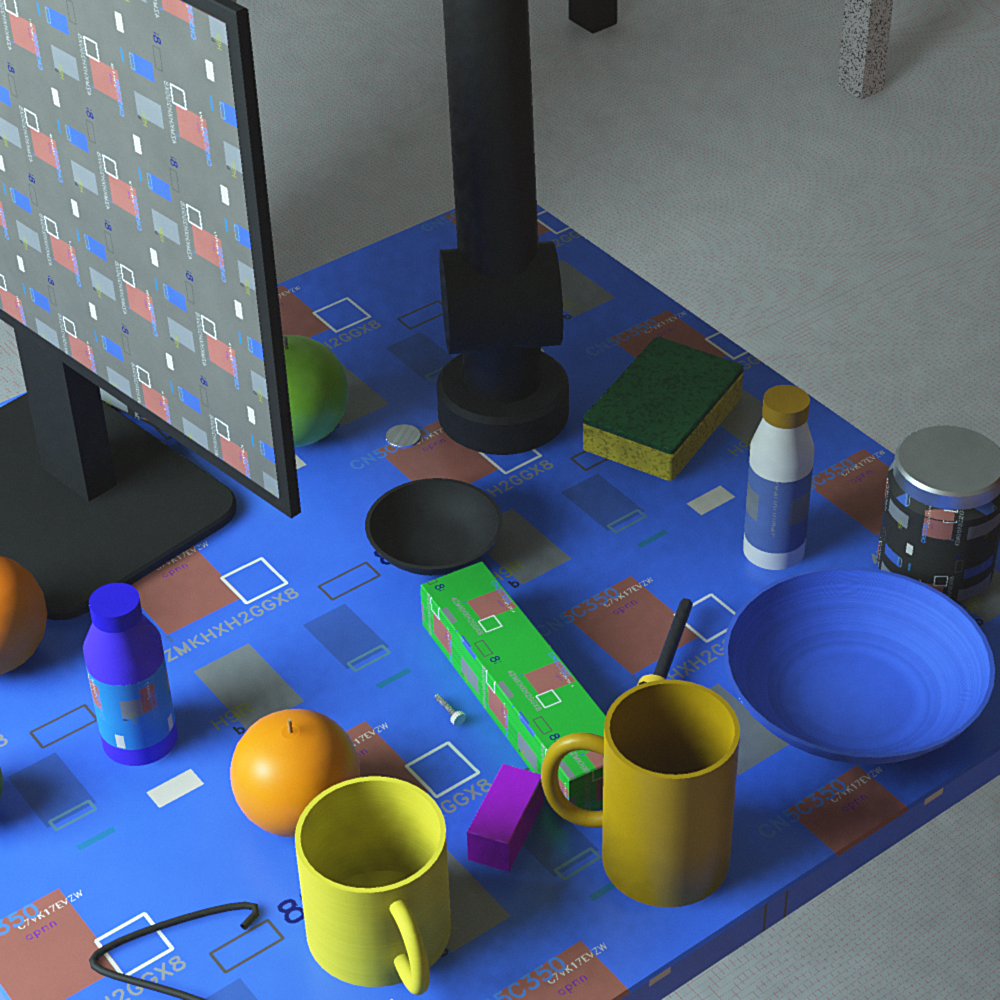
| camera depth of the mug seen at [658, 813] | 1.21m. |
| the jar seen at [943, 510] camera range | 1.40m. |
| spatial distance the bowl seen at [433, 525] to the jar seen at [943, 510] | 0.35m. |
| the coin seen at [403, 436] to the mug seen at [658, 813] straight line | 0.47m. |
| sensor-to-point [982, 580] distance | 1.44m. |
